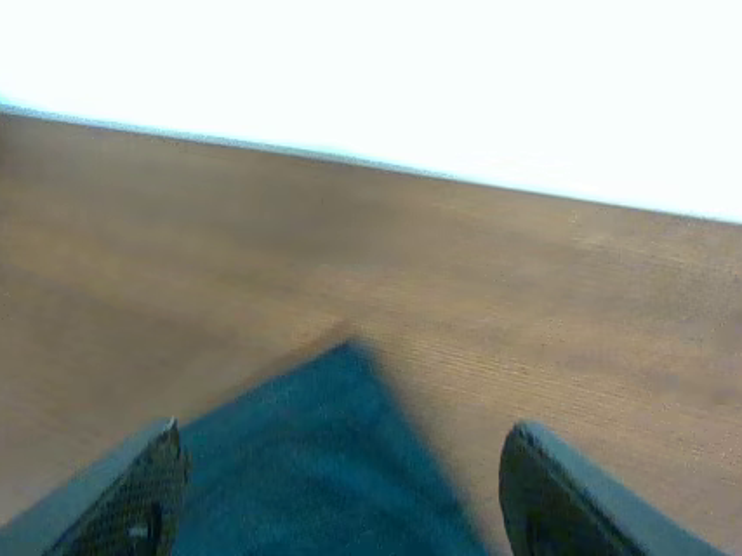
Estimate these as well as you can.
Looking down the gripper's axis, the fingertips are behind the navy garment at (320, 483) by 15.9 centimetres.
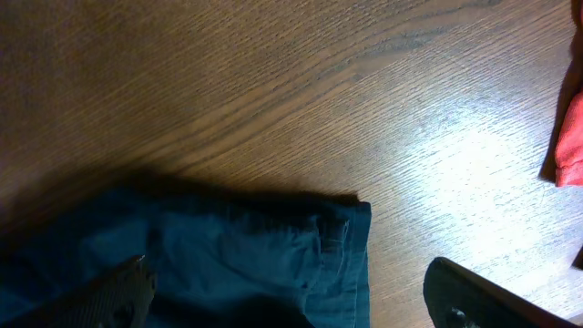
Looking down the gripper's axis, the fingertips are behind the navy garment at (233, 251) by 7.2 centimetres.
